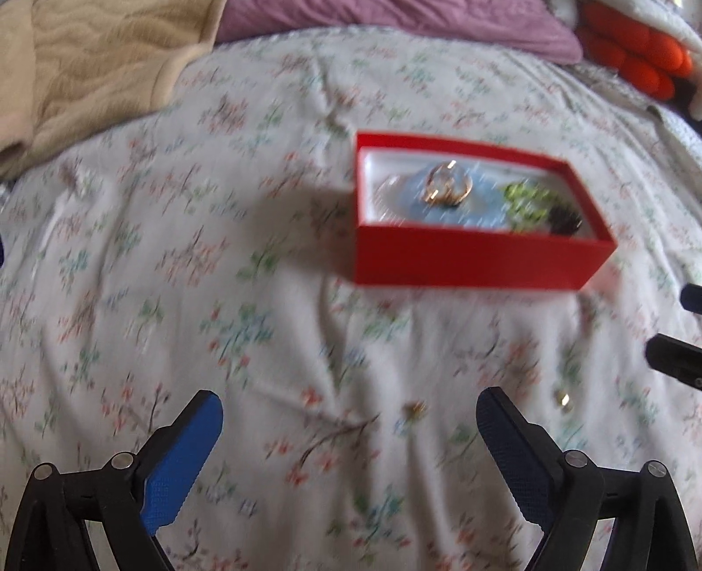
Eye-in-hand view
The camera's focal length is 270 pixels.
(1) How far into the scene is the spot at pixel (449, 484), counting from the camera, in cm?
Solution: 14.5 centimetres.
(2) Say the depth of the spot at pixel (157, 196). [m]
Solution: 0.251 metres.
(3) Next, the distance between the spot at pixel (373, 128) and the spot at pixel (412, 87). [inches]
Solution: 3.8 inches.
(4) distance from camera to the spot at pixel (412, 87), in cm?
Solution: 32.0 centimetres.
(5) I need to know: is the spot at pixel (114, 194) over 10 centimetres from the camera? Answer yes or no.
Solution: Yes.
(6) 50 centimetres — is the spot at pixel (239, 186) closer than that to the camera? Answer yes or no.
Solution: Yes.
